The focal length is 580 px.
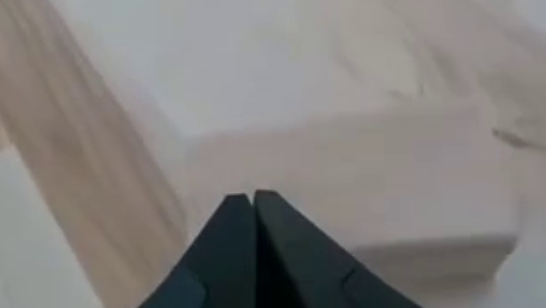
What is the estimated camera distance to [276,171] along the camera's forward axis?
0.468 feet

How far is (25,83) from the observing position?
18.7cm

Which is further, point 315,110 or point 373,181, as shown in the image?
point 315,110

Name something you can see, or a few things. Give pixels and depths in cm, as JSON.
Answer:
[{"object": "pale wood block", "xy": [364, 194], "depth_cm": 13.5}]

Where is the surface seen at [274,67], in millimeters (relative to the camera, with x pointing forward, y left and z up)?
(171, 0, 26)

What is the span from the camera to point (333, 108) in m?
0.161

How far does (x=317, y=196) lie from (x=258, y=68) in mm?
52

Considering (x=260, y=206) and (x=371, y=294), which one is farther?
(x=260, y=206)

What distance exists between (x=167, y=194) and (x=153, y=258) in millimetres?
18

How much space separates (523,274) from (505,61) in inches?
2.20

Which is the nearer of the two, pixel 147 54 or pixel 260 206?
pixel 260 206

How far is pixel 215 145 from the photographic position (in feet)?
0.498

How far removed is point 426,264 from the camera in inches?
5.24

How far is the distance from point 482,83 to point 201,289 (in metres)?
0.113

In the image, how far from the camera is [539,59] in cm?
15.7

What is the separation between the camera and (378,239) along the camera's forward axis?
129 millimetres

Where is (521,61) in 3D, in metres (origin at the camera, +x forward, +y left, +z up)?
(0.158, -0.063, 0.024)

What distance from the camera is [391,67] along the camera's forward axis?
164 millimetres
